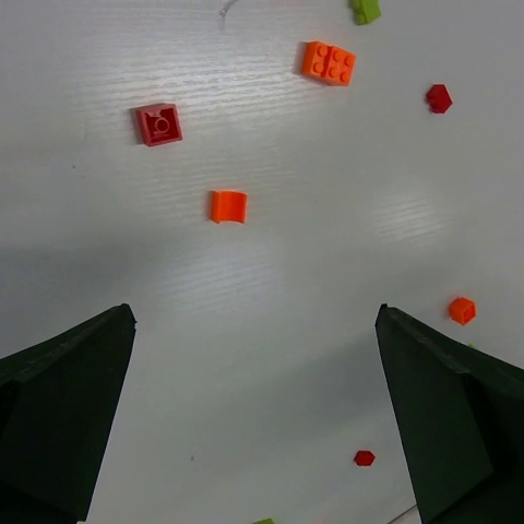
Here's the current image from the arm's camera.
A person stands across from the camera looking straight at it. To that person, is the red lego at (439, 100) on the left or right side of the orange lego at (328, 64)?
left

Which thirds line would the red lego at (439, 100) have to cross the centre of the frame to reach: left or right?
left

